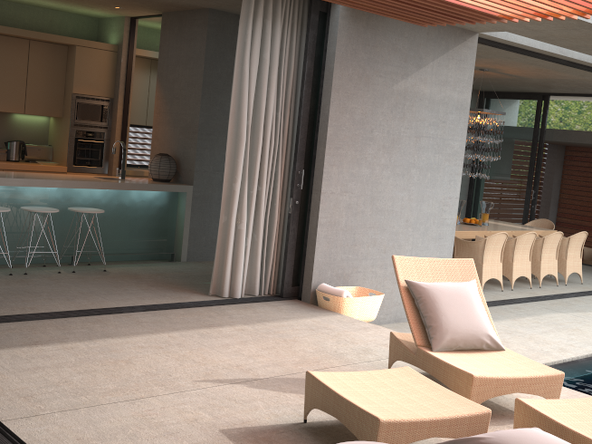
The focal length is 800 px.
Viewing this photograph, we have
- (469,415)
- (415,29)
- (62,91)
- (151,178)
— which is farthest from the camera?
(62,91)

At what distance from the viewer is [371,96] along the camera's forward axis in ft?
26.2

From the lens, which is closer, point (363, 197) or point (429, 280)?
point (429, 280)

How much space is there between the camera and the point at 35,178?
808 centimetres

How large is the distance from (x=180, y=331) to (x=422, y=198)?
354cm

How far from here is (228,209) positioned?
24.8 feet

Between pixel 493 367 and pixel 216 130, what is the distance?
524 centimetres

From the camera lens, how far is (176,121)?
378 inches

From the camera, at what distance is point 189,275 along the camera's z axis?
860 cm

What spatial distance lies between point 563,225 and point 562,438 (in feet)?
54.2

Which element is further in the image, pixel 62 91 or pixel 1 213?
pixel 62 91

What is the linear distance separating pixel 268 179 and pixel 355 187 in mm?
909

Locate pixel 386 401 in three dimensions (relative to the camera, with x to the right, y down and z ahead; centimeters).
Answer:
(48, 94, 421)

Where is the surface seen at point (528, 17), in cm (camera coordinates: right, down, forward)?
(194, -170, 666)

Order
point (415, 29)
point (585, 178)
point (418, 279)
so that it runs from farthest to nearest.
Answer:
point (585, 178)
point (415, 29)
point (418, 279)

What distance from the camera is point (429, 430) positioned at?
4.02 meters

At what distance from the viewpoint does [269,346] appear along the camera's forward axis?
611cm

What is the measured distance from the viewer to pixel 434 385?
15.0 ft

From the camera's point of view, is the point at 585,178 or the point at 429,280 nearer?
the point at 429,280

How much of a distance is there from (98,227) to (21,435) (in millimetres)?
4979

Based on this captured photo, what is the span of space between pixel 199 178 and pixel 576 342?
4587 millimetres

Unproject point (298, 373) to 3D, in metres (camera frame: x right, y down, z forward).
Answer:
(0.01, 1.03, 5.49)

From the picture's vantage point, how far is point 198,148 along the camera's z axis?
30.5ft
